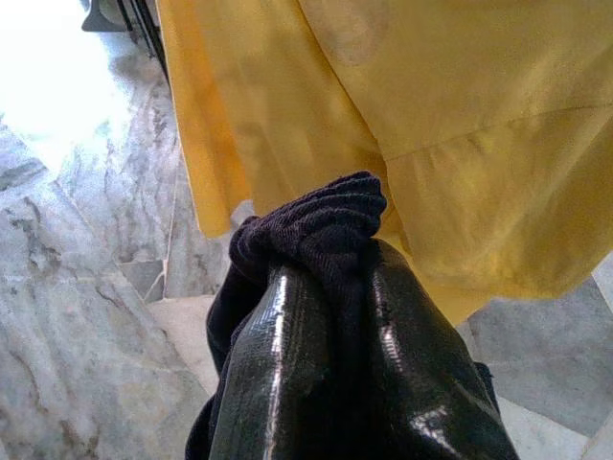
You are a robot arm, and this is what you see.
point (592, 321) depth from viewpoint = 0.77 meters.
distance between point (7, 366) and point (592, 321) = 1.15 meters.
point (556, 310) range from camera = 0.78 meters.
